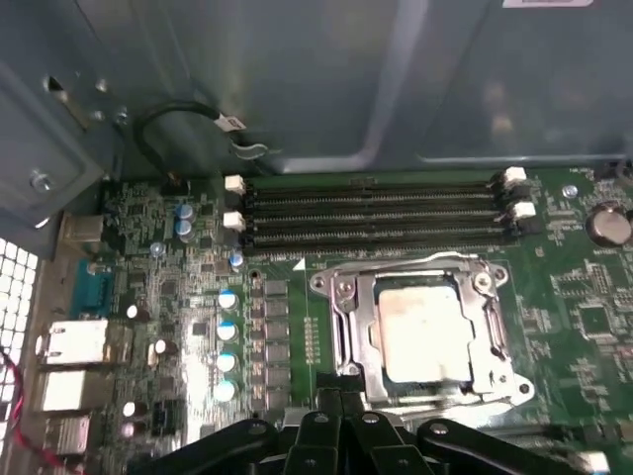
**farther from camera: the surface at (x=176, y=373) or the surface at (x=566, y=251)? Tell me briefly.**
It would be the surface at (x=566, y=251).

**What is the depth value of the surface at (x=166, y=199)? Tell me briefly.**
It's roughly 21.5cm from the lens.

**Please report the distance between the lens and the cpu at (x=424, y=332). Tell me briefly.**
The cpu at (x=424, y=332) sits about 18.7cm away.

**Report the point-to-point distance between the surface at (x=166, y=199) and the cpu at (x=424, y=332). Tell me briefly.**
The distance is about 15.3cm.

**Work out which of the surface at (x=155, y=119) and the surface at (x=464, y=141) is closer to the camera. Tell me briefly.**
The surface at (x=155, y=119) is closer to the camera.

